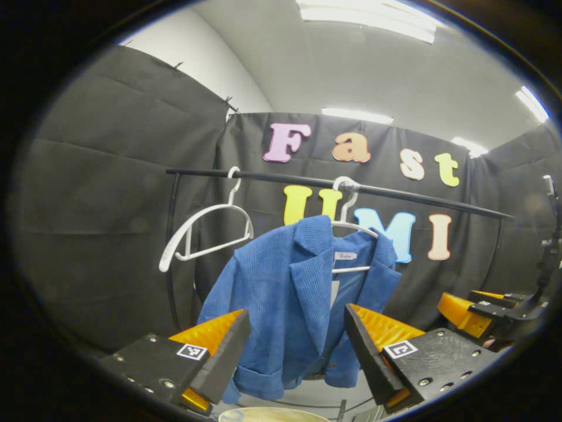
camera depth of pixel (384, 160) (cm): 105
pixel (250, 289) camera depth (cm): 25
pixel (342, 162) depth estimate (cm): 111
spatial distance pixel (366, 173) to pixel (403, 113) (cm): 234
